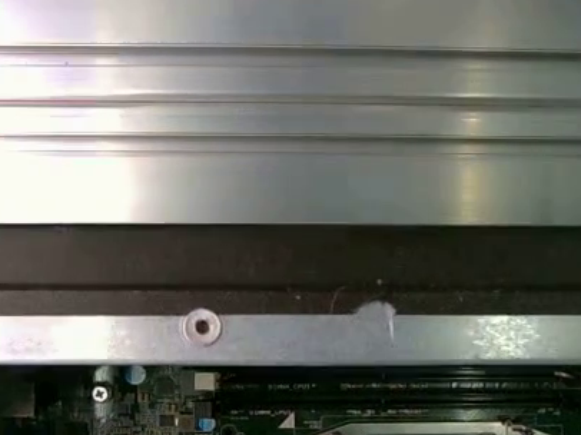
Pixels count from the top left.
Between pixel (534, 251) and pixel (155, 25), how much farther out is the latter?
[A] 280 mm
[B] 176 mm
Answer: B
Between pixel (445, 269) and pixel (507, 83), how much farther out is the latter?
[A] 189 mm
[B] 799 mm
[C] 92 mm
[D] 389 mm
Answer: A
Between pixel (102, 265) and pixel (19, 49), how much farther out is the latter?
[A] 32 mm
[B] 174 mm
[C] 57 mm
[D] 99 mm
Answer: B
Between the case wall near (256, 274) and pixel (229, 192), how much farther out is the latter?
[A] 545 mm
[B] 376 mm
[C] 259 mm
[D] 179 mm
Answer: D
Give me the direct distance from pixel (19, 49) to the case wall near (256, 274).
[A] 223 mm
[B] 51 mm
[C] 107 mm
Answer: A
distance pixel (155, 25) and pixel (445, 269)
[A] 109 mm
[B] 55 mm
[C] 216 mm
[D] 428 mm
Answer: C
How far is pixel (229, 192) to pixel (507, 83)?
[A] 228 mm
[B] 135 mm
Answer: B
